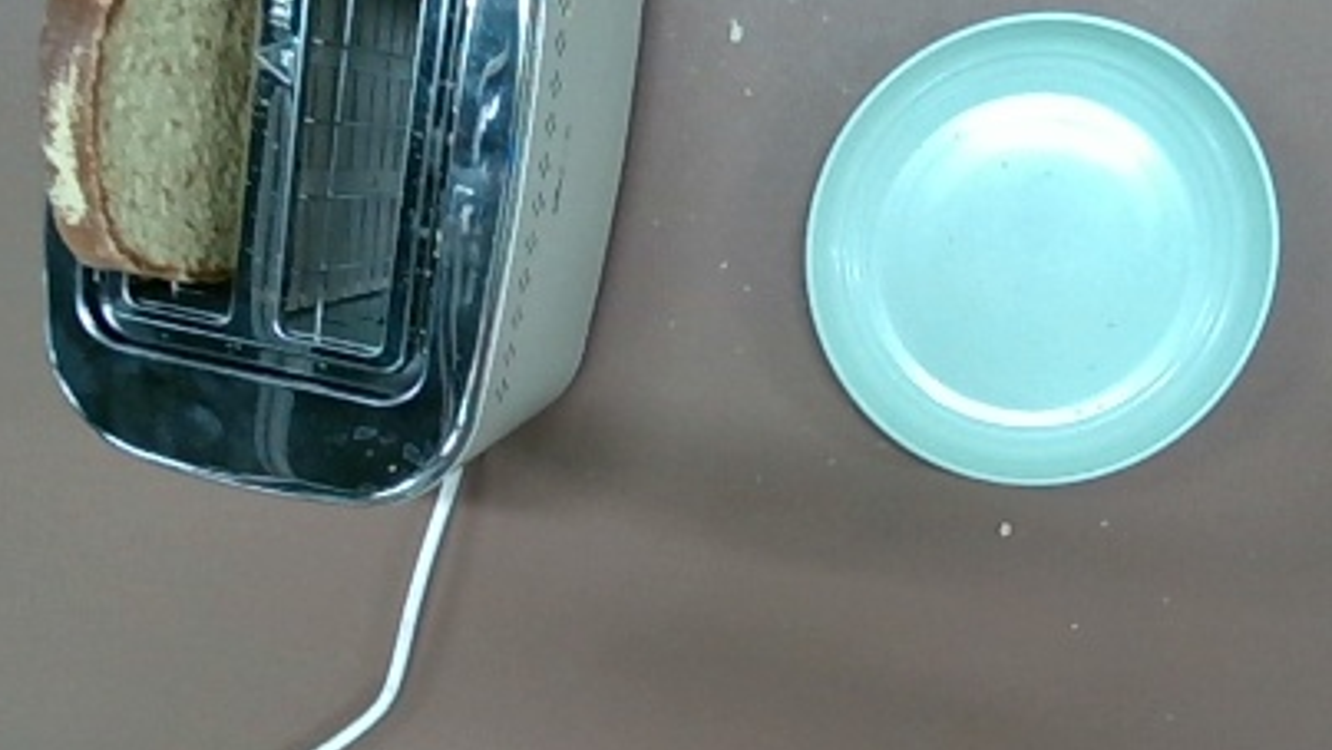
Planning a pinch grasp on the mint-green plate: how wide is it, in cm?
Approximately 20 cm
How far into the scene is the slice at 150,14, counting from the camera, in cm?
Approximately 37 cm
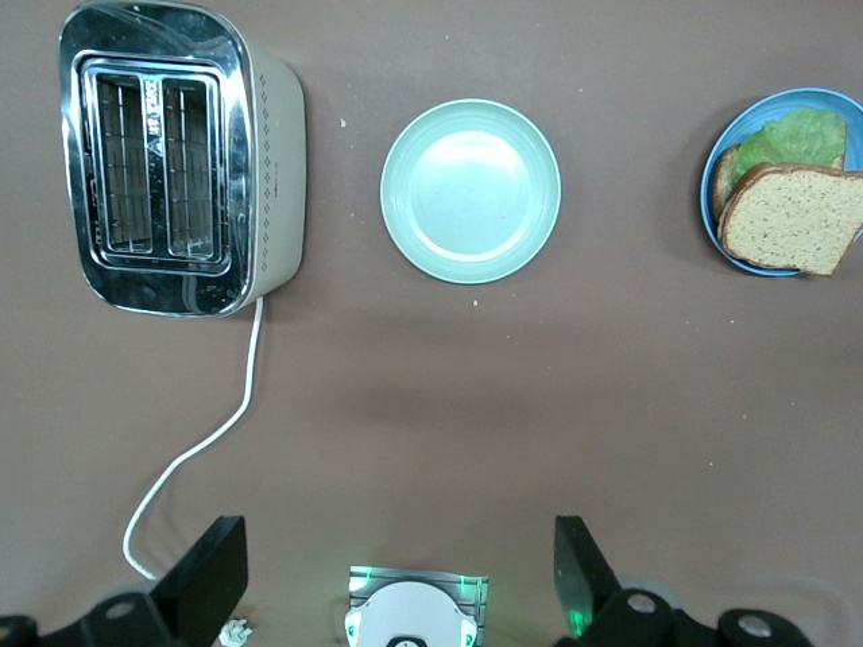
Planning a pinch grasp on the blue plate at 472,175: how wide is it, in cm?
Approximately 20 cm
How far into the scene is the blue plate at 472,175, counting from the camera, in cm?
Approximately 59 cm
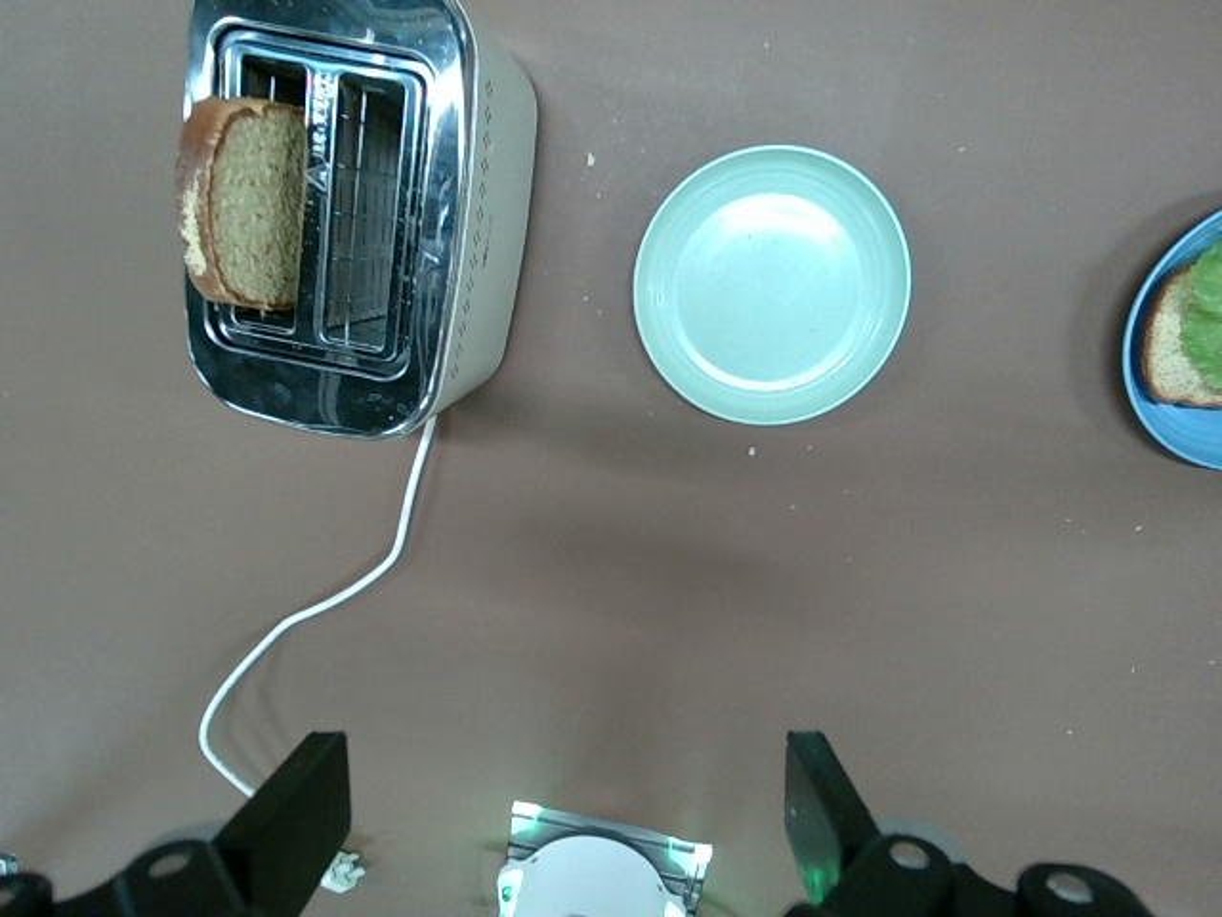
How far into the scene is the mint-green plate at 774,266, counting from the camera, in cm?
Approximately 55 cm
